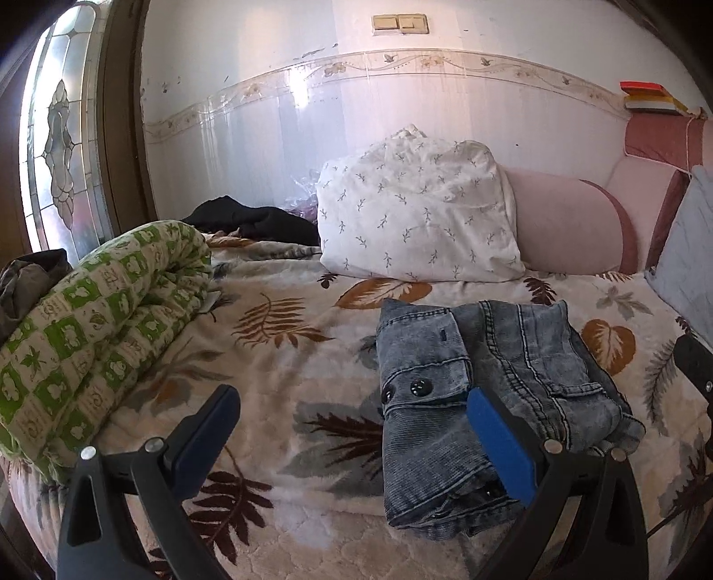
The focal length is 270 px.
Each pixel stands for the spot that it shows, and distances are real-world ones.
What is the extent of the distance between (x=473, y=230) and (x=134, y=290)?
0.508 m

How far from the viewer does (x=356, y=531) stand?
0.138 meters

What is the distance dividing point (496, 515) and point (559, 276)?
1.762ft

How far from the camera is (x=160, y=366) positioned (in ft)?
0.949

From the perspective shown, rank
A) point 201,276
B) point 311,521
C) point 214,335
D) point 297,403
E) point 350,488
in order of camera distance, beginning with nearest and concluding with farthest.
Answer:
point 311,521 < point 350,488 < point 297,403 < point 214,335 < point 201,276

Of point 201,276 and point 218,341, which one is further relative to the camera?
point 201,276

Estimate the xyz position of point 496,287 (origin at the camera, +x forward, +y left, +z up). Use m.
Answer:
(0.425, -0.250, 0.034)

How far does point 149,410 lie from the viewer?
0.672ft

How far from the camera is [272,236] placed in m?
0.557

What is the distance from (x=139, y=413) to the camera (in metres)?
0.218

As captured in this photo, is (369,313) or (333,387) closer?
(333,387)

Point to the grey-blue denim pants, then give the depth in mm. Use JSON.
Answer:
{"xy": [496, 364], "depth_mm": 189}

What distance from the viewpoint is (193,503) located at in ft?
0.470

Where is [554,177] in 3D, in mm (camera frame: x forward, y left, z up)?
(500, -520, 330)

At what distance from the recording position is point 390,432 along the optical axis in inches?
6.10

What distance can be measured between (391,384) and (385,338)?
0.065m

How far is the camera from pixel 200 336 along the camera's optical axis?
1.147ft

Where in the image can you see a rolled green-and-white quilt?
(98, 330)

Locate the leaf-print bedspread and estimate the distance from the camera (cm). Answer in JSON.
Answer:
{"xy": [285, 357], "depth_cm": 30.0}

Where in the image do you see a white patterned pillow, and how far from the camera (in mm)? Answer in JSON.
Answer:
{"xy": [419, 219], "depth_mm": 430}

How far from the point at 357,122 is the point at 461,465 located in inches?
33.85
